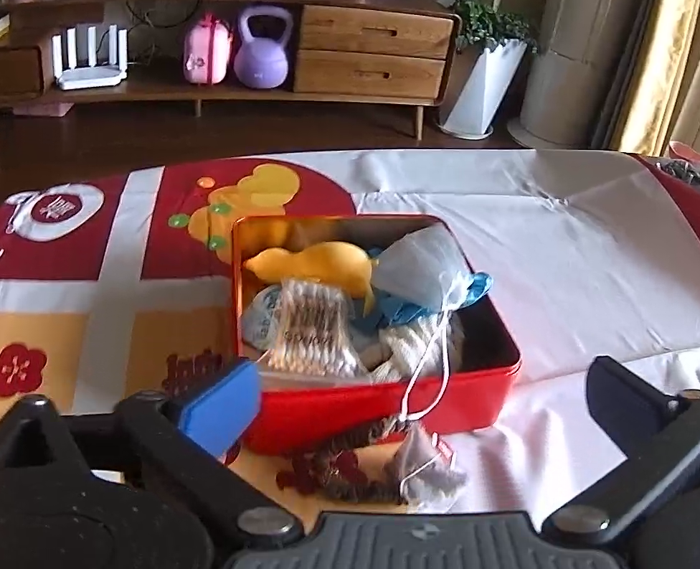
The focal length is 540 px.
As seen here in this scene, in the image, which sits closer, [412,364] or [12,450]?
[12,450]

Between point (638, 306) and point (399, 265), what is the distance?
0.28 meters

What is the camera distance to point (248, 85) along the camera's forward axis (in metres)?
1.65

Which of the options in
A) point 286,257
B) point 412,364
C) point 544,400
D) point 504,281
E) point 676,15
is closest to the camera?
point 412,364

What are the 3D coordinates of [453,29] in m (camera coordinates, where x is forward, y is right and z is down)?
(1.613, 0.328, -0.841)

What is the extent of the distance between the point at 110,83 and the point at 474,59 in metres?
1.26

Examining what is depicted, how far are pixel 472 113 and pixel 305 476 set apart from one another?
1781 mm

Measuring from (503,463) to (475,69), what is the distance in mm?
1662

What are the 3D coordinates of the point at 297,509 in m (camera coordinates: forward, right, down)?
(0.313, -0.036, 0.140)

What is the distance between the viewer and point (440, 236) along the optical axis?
425 millimetres

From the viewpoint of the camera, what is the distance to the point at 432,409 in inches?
13.24

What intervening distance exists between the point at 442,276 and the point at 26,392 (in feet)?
1.05

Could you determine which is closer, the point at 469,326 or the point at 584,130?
the point at 469,326

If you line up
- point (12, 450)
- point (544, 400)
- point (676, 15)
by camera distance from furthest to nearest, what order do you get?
point (676, 15) → point (544, 400) → point (12, 450)

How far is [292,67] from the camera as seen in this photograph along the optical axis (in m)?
1.65

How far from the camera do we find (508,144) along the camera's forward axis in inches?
76.79

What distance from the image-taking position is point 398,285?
0.39 m

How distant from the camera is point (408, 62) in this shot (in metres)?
1.67

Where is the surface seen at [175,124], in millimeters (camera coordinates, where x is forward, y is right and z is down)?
(1720, -611, -530)

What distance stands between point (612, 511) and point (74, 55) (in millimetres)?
1952

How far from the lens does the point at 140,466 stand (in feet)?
0.27

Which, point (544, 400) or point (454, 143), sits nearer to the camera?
point (544, 400)

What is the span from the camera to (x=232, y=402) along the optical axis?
0.435 feet
